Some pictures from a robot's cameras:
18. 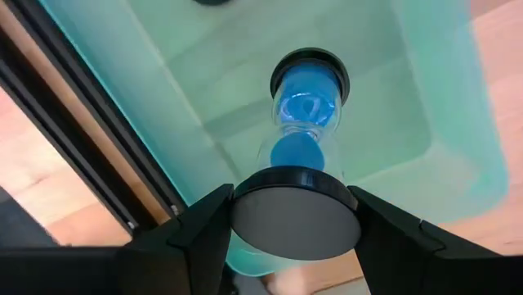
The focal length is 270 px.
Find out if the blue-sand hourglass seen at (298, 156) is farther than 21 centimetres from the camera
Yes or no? no
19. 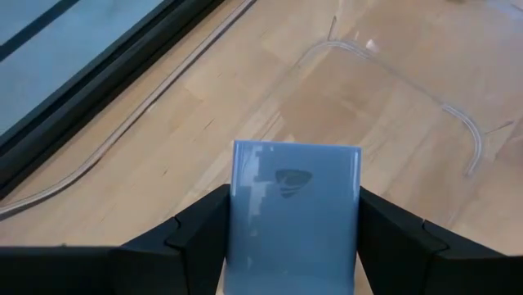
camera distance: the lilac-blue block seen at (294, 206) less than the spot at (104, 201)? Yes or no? yes
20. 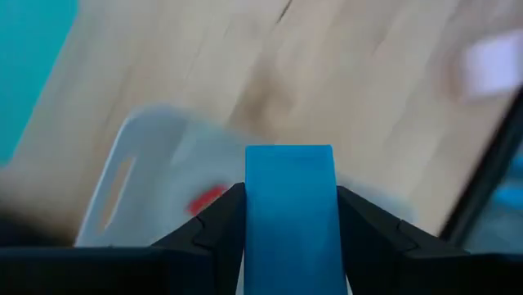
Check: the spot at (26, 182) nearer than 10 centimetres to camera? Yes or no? no
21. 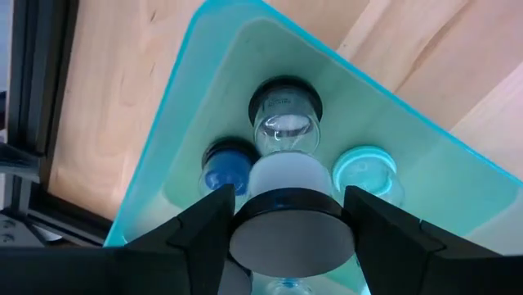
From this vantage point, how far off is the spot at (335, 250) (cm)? about 9.2 centimetres
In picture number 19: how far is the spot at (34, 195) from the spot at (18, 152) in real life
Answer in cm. about 3.1 centimetres
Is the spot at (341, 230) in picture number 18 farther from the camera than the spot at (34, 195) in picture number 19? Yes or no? no
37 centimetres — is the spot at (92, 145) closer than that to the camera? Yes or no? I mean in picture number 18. yes
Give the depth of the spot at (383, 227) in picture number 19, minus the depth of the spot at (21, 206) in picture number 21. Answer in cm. -14.0 centimetres
